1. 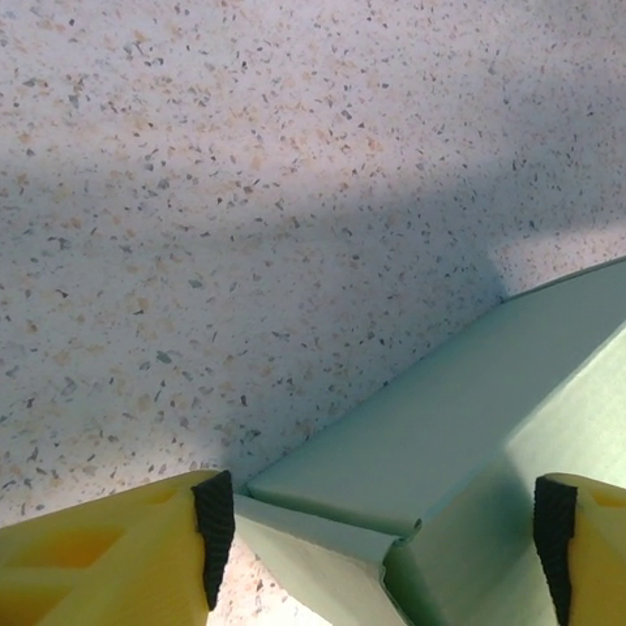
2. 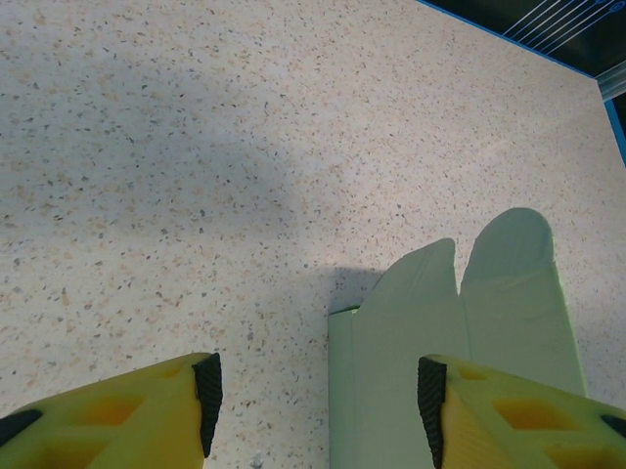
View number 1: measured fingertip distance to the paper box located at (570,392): 1.9 inches
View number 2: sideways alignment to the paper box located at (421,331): 1.6 inches to the right
